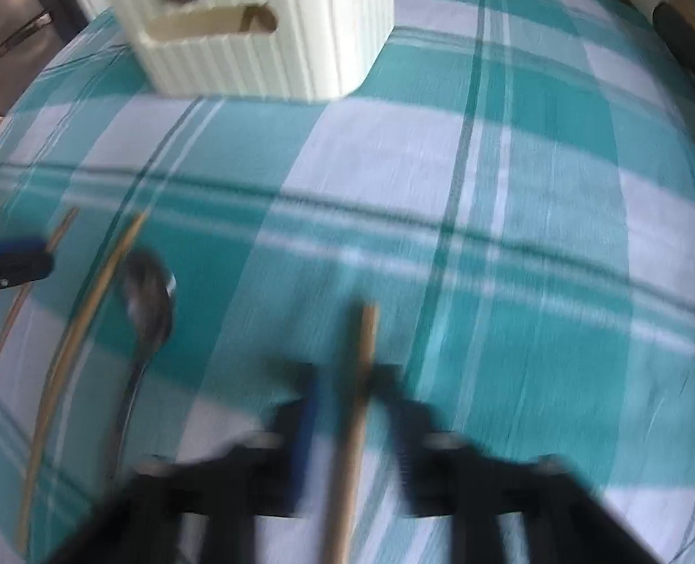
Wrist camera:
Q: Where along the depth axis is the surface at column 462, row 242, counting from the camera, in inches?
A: Approximately 5.6 inches
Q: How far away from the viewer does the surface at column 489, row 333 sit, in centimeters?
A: Approximately 12.8 centimeters
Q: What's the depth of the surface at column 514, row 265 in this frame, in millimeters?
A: Approximately 137 millimeters
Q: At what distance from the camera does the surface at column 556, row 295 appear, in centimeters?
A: Approximately 13.0 centimeters
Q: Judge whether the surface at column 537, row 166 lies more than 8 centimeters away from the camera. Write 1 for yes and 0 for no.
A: 1
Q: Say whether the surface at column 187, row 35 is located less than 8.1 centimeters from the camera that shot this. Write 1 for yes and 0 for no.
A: 0
